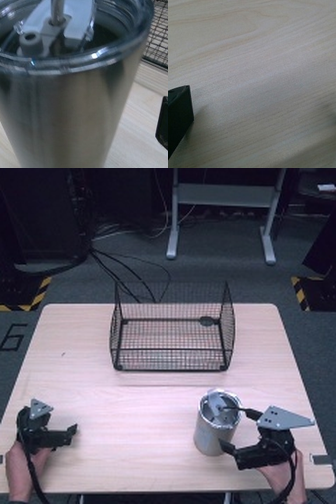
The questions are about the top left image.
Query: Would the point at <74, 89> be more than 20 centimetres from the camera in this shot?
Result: Nope.
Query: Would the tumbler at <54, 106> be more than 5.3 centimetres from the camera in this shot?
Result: Yep.
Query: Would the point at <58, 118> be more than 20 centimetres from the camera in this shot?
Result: Nope.
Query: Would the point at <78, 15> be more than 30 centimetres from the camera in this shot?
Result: Nope.
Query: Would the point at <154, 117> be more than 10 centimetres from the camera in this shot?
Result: Yep.
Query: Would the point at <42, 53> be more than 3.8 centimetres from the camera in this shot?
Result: Yep.
